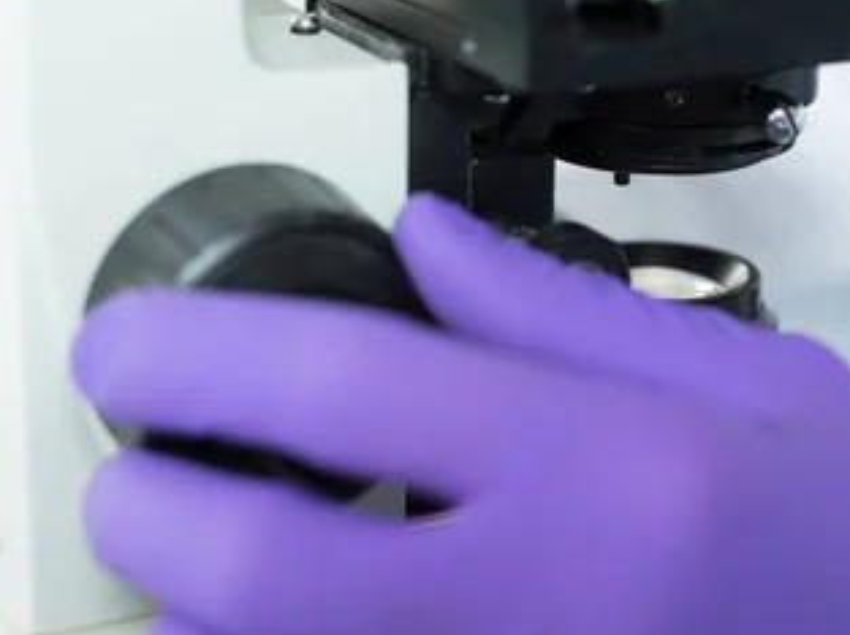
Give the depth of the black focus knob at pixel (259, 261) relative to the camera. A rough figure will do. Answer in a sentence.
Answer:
The camera is separated from the black focus knob at pixel (259, 261) by 16 inches.
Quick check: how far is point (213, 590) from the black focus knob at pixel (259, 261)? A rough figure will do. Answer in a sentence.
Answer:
Taking depth into account, point (213, 590) and the black focus knob at pixel (259, 261) are 2 inches apart.
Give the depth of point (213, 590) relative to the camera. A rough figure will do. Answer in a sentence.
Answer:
As far as I can tell, point (213, 590) is 15 inches from the camera.
